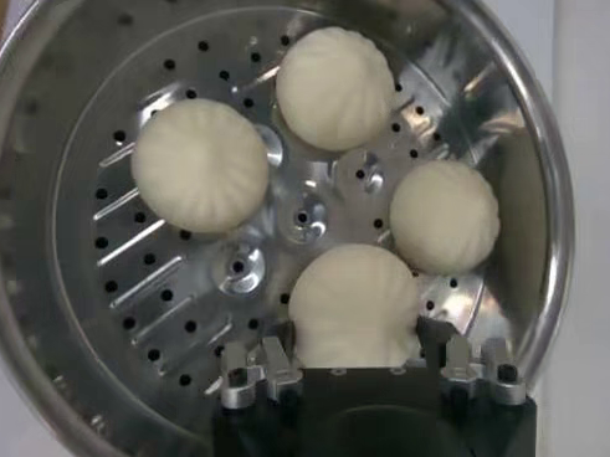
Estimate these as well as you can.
### Would you say the point at (118,381) lies more than 10cm from where the camera is?
[A] No
[B] Yes
[B]

### How far away from the viewer does the point at (319,252) sit?
[A] 27cm
[B] 16cm
[C] 9cm
[D] 46cm
[A]

### What's the camera depth reading for the point at (503,316)?
[A] 26cm
[B] 14cm
[A]

### Please determine how far apart the point at (63,175) and the point at (6,44) are.
[A] 5cm
[B] 7cm
[B]

### Determine whether the point at (149,122) is located at a distance greater than 50cm from the camera.
[A] No
[B] Yes
[A]

### Depth reading at the point at (63,175)?
[A] 23cm
[B] 6cm
[C] 47cm
[D] 12cm
[A]

### Report the point-to-point distance between the point at (319,252) and the point at (261,32).
[A] 15cm
[B] 49cm
[C] 27cm
[A]

